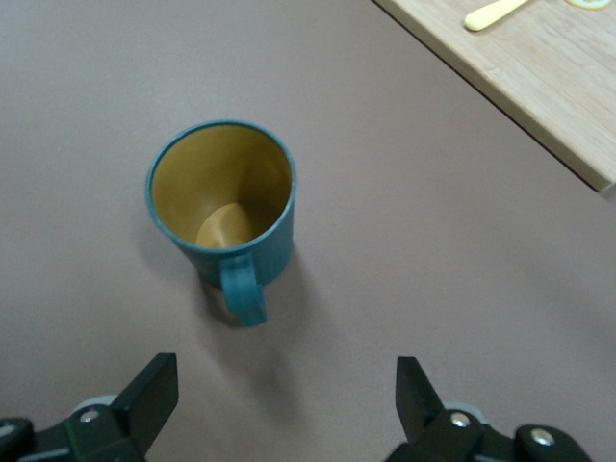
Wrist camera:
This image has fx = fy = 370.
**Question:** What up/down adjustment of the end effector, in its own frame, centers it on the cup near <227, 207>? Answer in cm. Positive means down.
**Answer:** -7

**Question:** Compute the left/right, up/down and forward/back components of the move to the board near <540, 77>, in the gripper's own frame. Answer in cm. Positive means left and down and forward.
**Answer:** -23, -20, +21

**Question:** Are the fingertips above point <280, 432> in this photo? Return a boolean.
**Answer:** true

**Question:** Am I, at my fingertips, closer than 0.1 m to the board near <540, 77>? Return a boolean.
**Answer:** false

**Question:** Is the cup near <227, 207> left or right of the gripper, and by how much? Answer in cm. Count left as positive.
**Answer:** +6

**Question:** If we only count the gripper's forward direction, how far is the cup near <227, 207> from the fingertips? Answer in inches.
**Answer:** 6

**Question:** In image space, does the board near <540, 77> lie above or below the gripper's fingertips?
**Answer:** above

